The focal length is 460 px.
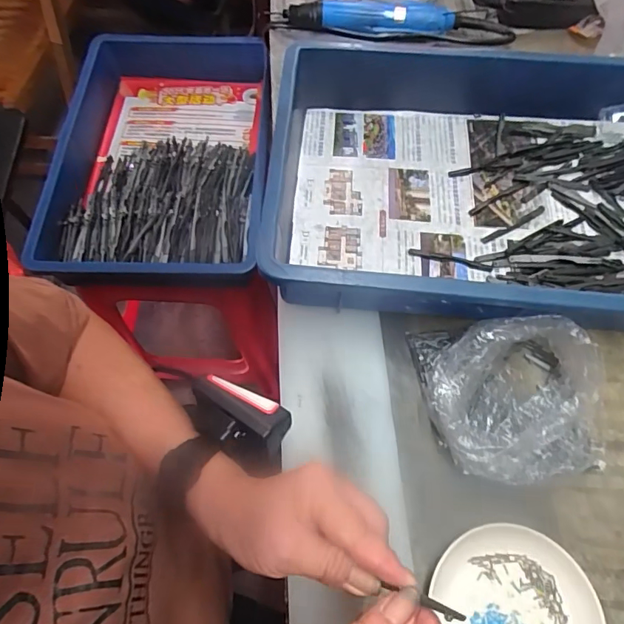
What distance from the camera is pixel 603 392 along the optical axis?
402 mm

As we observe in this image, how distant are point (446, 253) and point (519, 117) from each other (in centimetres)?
20.3

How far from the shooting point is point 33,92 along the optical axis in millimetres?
1172

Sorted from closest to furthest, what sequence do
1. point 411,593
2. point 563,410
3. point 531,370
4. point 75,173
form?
point 411,593 → point 563,410 → point 531,370 → point 75,173

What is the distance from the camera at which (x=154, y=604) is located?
0.285m

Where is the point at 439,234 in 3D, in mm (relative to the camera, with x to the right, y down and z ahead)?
(127, -77, 460)

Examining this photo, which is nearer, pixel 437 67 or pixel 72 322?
pixel 72 322

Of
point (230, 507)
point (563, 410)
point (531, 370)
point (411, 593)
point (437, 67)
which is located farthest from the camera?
point (437, 67)

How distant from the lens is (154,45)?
75.1 centimetres

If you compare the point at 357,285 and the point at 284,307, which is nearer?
the point at 357,285

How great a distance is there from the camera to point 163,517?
0.308m

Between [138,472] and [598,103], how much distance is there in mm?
570

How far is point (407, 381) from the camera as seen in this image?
16.05 inches

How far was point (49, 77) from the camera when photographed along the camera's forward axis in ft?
3.743

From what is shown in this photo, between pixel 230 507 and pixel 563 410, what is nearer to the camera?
pixel 230 507

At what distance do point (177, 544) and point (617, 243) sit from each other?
1.542 feet

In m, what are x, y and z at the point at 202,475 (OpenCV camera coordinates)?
(-0.069, 0.102, 0.288)

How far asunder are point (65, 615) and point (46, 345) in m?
0.156

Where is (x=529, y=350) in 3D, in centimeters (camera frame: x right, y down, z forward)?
(19.8, 3.5, 41.9)

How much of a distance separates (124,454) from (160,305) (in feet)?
2.960

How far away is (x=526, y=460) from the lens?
1.212 ft

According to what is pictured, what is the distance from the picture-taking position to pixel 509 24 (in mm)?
593

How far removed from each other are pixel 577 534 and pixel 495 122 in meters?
0.420
